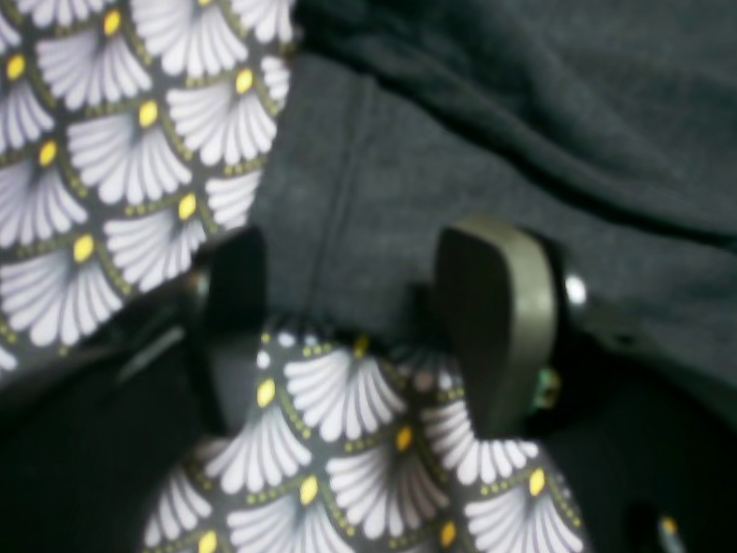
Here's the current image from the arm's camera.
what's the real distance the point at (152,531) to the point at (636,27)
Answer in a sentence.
The segment joining the point at (152,531) and the point at (636,27) has a length of 20.1 centimeters.
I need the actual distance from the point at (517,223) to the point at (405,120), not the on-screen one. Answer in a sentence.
The distance separating the point at (517,223) and the point at (405,120) is roughly 4.4 centimeters.
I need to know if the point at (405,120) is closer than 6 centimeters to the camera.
Nope
